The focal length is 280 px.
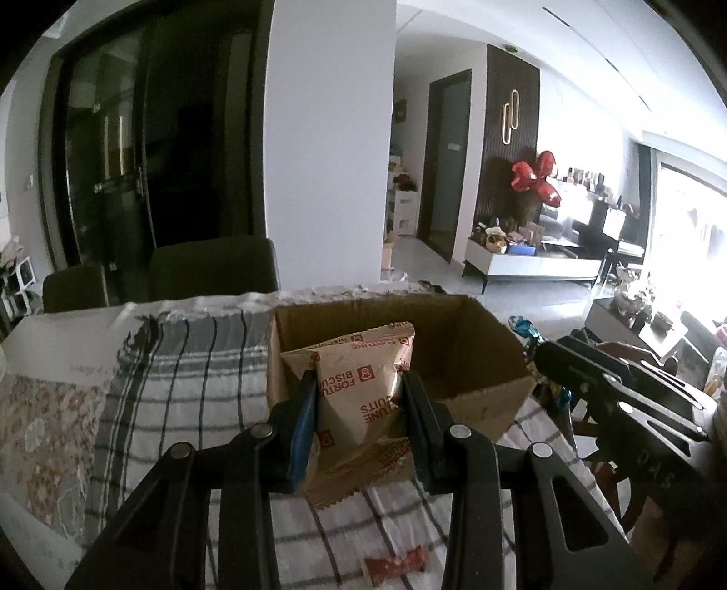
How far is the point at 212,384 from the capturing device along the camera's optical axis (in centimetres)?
36.9

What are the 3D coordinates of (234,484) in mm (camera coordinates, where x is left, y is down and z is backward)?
(31, 44, -54)

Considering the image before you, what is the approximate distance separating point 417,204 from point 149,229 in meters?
3.024

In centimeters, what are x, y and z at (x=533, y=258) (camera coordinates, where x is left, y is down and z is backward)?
(-156.5, -45.8, -214.6)

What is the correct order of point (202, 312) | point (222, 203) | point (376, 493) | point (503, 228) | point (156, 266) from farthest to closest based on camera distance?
point (503, 228), point (222, 203), point (156, 266), point (202, 312), point (376, 493)

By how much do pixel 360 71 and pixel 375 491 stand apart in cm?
146.8

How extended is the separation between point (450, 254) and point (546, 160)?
147.3cm

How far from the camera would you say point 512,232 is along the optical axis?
7.183 ft

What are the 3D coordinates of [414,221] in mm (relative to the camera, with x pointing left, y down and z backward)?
(-705, -1135, -3458)

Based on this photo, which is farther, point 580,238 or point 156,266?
point 580,238

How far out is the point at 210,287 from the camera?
620 millimetres

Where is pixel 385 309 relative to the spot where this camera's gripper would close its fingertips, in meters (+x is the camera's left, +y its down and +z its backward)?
(-0.027, -0.034, -0.175)

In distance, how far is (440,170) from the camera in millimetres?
2877

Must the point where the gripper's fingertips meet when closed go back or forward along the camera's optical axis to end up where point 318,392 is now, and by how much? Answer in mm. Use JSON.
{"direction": "back", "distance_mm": 22}

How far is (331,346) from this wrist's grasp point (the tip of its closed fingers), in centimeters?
2.2

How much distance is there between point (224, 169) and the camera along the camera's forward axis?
1216mm

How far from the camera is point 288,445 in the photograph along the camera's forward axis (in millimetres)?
75

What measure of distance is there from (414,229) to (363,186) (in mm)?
2399

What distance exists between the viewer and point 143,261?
49.59 inches

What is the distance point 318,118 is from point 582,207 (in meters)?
3.133

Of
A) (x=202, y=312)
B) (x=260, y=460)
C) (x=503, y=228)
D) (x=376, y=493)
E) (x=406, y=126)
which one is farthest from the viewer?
(x=406, y=126)

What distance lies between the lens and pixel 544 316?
200.3 centimetres

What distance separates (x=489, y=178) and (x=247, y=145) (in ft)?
6.559

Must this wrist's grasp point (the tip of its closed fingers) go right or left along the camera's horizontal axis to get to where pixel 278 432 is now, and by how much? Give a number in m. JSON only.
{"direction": "left", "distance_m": 0.026}

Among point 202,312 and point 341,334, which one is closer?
point 341,334

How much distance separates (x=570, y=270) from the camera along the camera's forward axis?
2379 millimetres

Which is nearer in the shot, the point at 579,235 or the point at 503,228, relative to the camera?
the point at 503,228
